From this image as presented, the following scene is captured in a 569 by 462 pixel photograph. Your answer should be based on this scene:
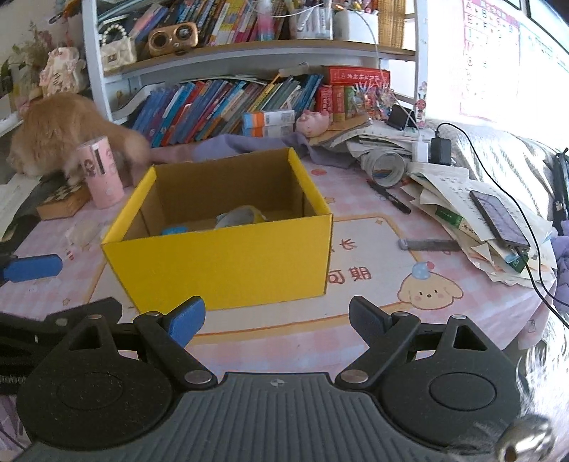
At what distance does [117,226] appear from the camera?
270mm

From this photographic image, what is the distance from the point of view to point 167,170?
411 mm

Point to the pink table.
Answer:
(314,350)

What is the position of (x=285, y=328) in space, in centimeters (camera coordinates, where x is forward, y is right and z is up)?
(28.9, 1.2, -10.3)

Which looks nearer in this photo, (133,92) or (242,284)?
(242,284)

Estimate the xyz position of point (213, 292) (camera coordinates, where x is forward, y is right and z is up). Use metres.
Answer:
(0.292, -0.069, -0.062)

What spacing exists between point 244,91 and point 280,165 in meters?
0.425

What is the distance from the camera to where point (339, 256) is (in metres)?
0.382

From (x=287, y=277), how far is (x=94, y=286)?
30.5 cm

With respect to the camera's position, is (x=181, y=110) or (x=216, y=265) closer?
(x=216, y=265)

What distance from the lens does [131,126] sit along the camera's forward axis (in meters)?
0.729

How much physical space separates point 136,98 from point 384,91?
29.82 inches

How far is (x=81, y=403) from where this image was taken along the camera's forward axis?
38mm

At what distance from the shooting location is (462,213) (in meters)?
0.359

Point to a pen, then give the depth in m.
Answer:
(388, 196), 0.505 m

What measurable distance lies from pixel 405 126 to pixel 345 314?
59.7 centimetres

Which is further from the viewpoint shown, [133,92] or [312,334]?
[133,92]

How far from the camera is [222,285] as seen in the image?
28.7 cm

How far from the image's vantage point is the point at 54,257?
172 mm
